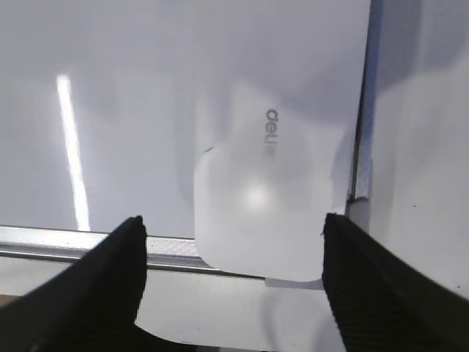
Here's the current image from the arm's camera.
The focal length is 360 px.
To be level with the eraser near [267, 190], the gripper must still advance 28 millimetres.
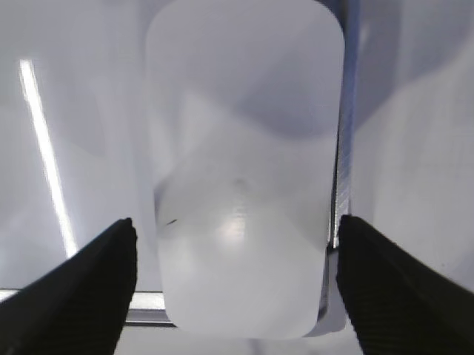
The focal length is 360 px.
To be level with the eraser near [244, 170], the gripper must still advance 10 millimetres.
